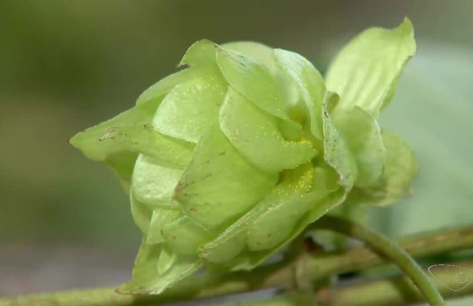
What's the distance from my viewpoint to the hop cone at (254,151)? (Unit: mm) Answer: 82 millimeters
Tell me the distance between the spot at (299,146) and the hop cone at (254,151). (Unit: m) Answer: 0.006 meters
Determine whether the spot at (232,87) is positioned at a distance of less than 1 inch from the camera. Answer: no
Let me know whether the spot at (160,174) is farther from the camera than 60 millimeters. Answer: yes
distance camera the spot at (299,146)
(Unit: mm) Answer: 85 millimeters
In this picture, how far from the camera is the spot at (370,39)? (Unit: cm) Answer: 9.8 centimeters
